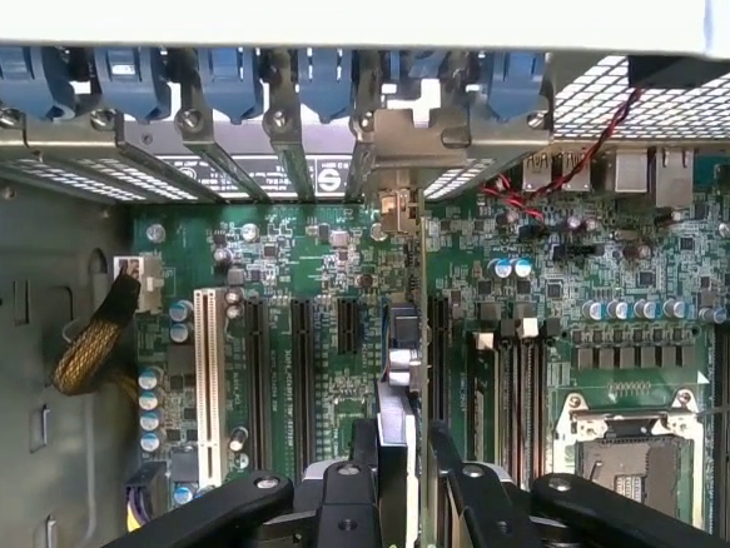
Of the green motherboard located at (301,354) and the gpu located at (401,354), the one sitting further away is the green motherboard.
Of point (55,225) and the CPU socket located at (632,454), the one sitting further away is the CPU socket located at (632,454).
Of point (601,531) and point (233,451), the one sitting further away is point (233,451).
